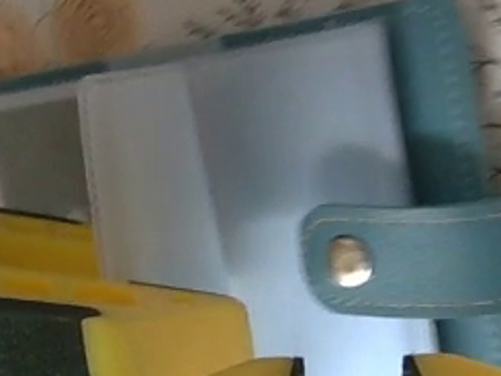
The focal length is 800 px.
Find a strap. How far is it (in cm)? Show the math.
Location: (412, 262)
Endpoints: (412, 207), (417, 317)
Apparent size = √((417 − 412)² + (317 − 207)²) = 110 px
Real size ≈ 2.1 cm
Depth = focal length × real size / apparent size = 800 × 2.1 / 110 = 15.3 cm
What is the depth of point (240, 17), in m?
0.191
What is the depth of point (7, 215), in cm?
16.3
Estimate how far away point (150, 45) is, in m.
0.203
